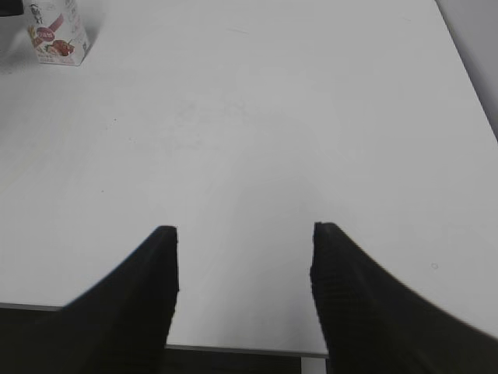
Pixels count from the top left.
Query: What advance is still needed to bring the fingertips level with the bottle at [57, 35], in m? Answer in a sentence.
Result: Measured along the approach axis, the fingertips are short of the bottle at [57, 35] by 0.38 m.
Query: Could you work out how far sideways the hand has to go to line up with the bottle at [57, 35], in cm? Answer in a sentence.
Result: The sideways correction needed to align the end effector with the bottle at [57, 35] is 21 cm left.
